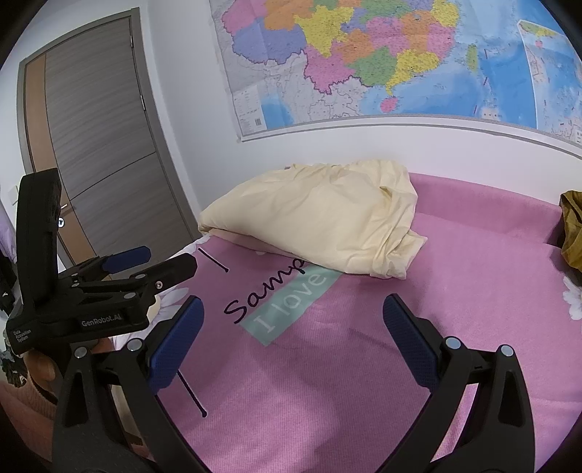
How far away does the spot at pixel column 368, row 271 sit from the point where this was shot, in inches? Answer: About 9.0 inches.
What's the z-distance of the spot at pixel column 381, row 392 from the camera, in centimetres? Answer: About 12.5 centimetres.
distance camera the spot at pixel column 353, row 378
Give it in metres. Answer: About 0.144 metres.
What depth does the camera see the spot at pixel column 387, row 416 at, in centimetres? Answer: About 10.6 centimetres.
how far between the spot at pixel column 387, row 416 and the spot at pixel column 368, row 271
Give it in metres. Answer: About 0.150 metres.
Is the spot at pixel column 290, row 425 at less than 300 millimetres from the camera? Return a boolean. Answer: True
